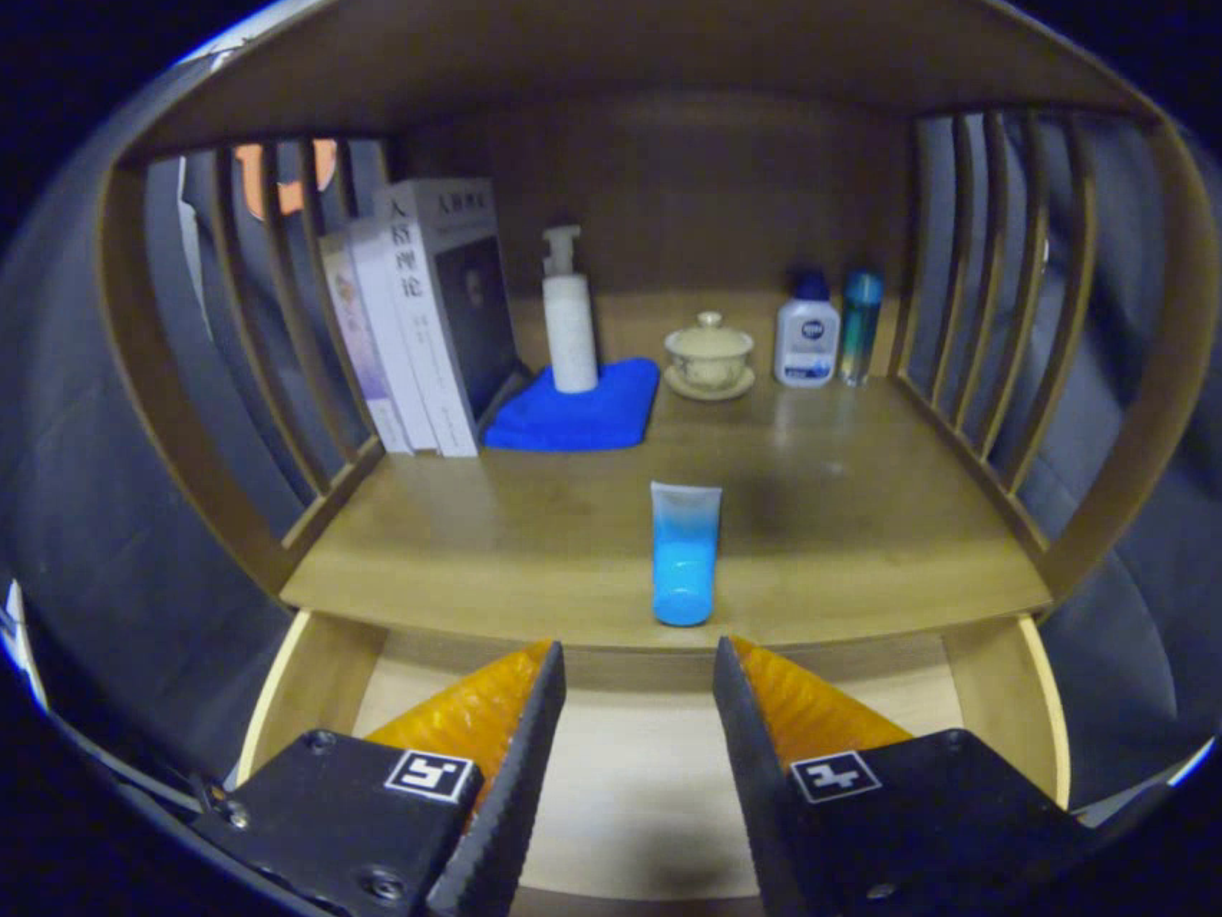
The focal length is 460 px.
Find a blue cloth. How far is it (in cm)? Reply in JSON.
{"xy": [551, 419], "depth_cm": 38.7}
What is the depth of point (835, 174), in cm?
33.1
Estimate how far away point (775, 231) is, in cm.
38.2
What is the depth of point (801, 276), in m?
0.40
